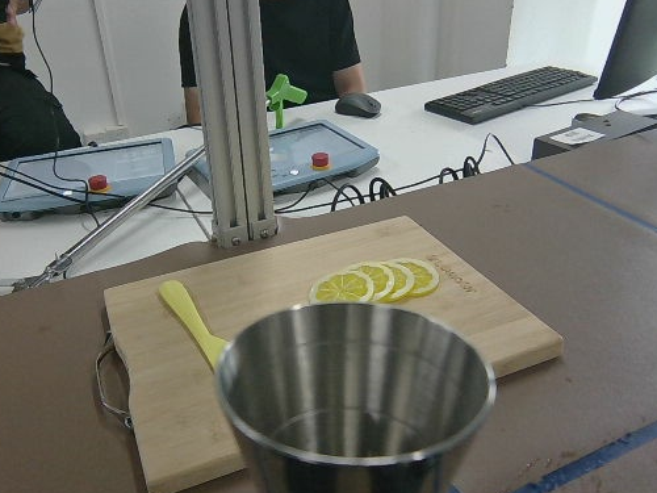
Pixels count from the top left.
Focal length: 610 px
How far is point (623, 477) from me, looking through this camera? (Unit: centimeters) 40.1 centimeters
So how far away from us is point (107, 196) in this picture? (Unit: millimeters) 947 millimeters
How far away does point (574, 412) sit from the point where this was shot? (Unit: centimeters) 45.1 centimeters
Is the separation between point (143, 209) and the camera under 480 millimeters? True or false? false
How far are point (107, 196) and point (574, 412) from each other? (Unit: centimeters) 74.9 centimeters
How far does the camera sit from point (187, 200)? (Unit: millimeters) 1002 millimeters
